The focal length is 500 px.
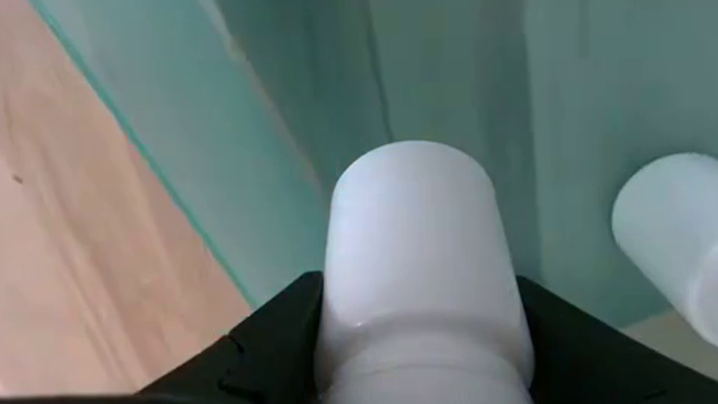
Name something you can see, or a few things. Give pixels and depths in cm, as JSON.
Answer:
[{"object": "white pill bottle", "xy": [418, 257], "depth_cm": 8.3}]

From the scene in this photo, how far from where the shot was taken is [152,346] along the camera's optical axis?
19.7 centimetres

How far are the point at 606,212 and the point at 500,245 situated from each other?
91 millimetres

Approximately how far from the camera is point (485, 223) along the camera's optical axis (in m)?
0.095

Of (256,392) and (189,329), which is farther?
(189,329)

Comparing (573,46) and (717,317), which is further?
(573,46)

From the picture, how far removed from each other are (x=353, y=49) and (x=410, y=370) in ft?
0.360

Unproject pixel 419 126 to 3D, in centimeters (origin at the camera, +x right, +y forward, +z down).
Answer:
(2.0, 16.0, -2.4)

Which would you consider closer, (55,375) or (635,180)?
(635,180)

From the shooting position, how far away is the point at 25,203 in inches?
7.05

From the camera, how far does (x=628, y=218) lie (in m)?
0.151

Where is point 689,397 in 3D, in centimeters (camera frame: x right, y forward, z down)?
(4.0, 5.8, 2.4)

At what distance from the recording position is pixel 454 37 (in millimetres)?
150

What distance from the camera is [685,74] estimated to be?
148 mm

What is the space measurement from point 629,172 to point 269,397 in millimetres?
144

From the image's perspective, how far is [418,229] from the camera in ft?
0.289

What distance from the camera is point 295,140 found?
0.164 meters

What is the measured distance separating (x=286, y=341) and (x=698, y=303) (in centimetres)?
10.2
